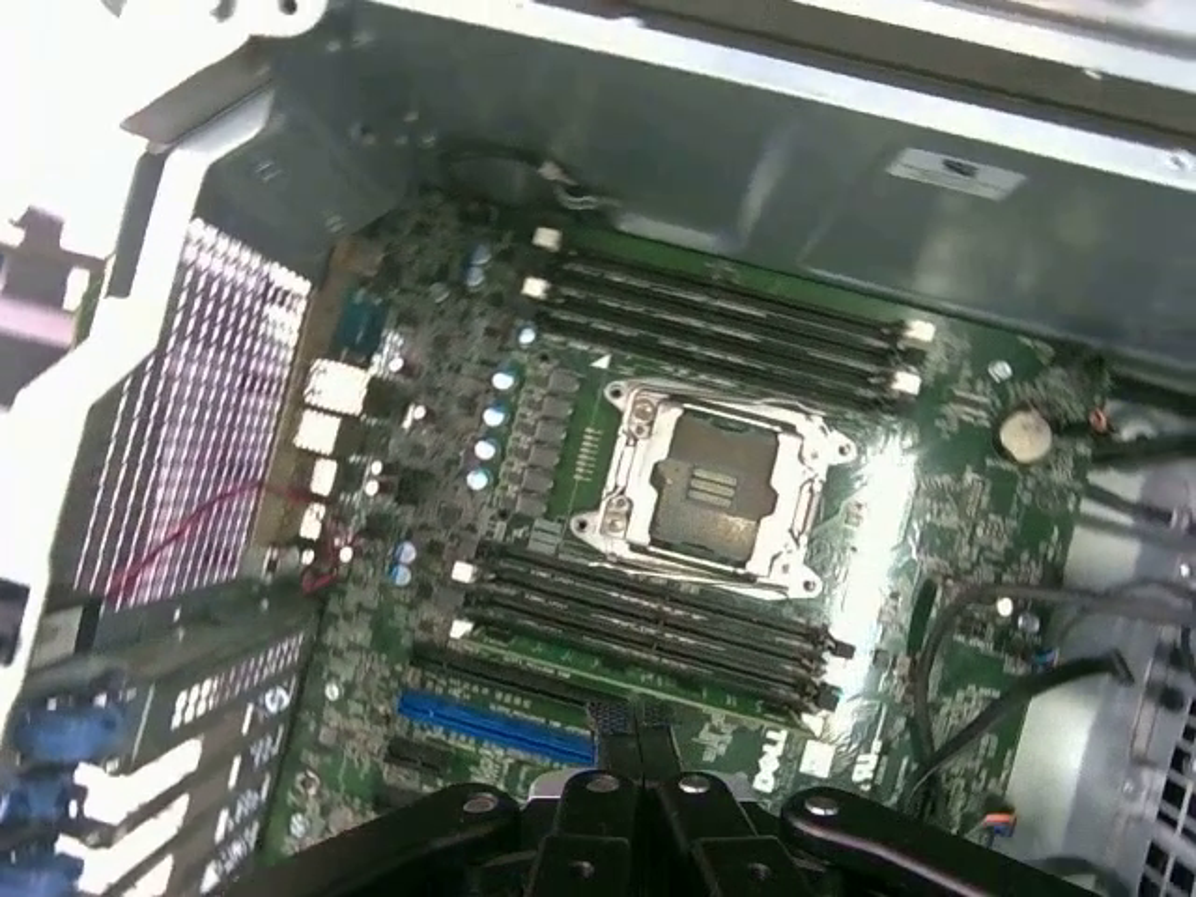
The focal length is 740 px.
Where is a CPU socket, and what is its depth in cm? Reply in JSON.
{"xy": [712, 494], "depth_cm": 29.5}
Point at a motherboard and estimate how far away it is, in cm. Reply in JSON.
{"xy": [612, 466], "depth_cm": 29.8}
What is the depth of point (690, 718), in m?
0.296
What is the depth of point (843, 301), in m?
0.297
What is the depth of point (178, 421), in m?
0.212
